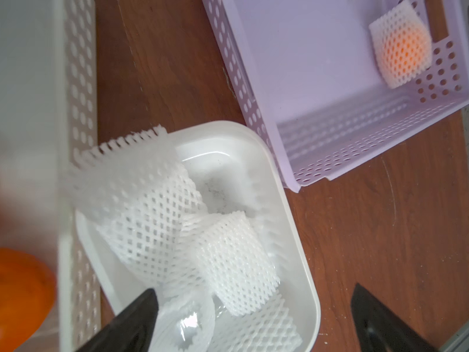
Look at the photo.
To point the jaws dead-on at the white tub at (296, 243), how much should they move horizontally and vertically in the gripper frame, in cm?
right by 4.1 centimetres and down by 5.6 centimetres

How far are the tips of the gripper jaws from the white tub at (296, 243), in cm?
11.4 centimetres

